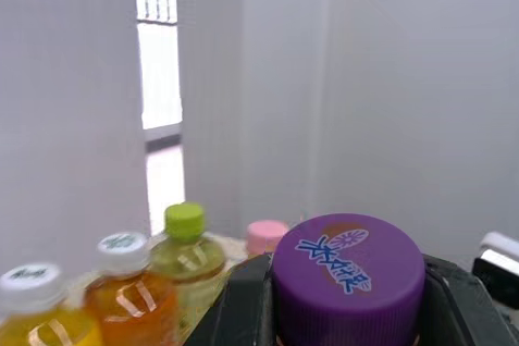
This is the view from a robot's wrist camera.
If you're looking at the purple-capped bottle at (349, 273) in the image and want to look at the yellow cap at (185, 224) next, which way do you shift your gaze, left or right?

Left

If the camera were centred on the purple-capped bottle at (349, 273) and should pan to centre the yellow cap at (185, 224), which pan direction would be an error, right or left?

Right

